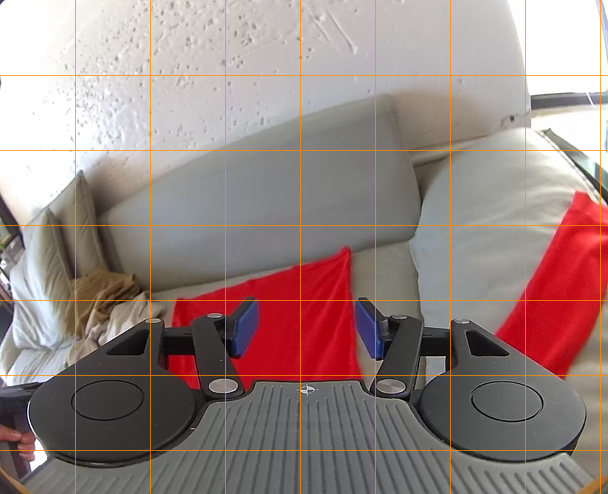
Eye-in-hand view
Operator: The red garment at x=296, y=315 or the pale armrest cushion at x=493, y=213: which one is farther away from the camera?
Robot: The red garment.
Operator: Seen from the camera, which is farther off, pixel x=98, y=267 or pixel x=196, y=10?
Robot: Pixel x=98, y=267.
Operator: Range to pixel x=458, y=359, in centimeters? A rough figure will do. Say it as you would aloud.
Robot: Seven centimetres.
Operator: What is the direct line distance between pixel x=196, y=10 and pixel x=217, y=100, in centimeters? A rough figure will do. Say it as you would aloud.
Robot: Twenty-three centimetres.
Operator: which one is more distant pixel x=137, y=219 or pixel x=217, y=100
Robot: Pixel x=137, y=219.
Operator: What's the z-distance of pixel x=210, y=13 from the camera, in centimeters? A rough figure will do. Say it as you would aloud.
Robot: Forty-three centimetres.
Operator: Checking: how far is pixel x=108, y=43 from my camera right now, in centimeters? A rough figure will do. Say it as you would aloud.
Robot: Forty-six centimetres.
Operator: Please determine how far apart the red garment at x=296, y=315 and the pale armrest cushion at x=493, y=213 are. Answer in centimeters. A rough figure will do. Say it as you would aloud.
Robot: Thirty-three centimetres.
